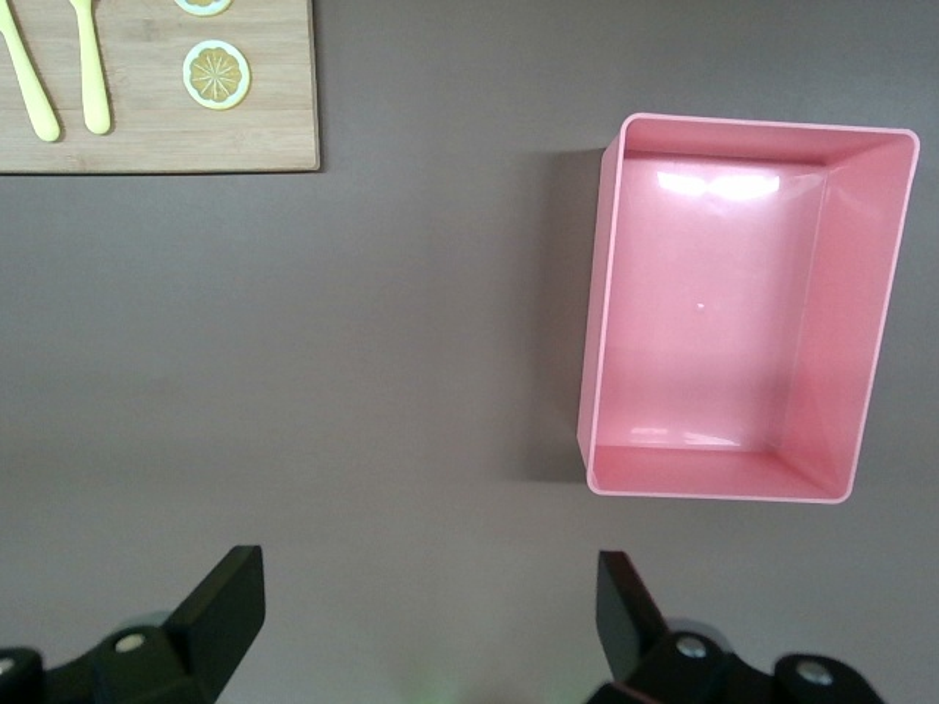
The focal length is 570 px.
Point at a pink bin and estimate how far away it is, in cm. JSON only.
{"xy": [748, 242], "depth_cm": 55.9}
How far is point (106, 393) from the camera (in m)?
0.586
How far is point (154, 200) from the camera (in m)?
0.549
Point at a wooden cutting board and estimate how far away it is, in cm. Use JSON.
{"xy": [165, 132], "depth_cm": 52.5}
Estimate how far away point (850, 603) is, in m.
0.639
